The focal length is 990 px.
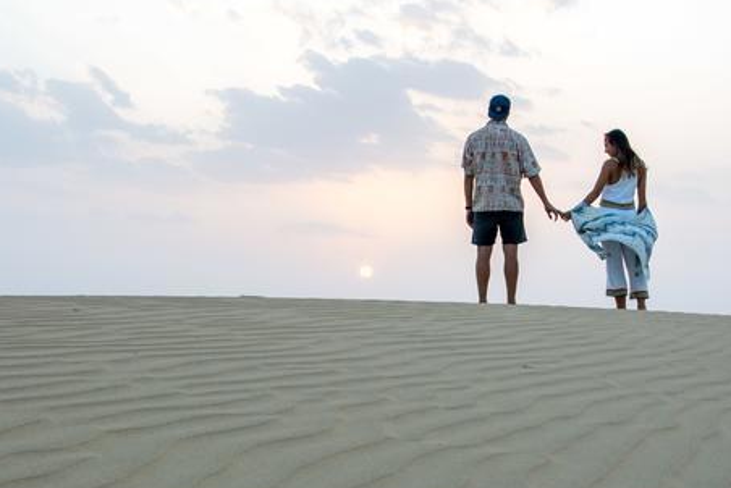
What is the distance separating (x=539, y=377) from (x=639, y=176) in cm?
659

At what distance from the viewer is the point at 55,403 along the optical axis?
3.55 m

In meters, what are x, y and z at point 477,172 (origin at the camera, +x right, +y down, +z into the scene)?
(1.18, -0.74, 10.25)

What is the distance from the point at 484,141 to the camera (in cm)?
1017

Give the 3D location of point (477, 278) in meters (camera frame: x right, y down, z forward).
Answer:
(1.23, 0.38, 10.62)

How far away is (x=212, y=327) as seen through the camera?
5.87m

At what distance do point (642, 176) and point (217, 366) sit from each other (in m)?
7.45

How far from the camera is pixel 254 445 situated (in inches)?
125

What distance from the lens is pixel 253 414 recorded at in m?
3.57

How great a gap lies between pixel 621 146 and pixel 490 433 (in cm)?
764

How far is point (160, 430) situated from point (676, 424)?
6.99 feet

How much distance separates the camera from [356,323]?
637cm

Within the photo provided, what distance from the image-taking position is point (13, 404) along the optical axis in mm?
3469

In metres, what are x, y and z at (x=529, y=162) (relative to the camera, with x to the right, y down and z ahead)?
(1.71, -0.84, 10.21)

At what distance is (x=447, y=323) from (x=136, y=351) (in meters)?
2.43

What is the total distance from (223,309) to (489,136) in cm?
408

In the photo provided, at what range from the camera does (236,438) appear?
3.24 metres

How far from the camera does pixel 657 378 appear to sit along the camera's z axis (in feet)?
16.5
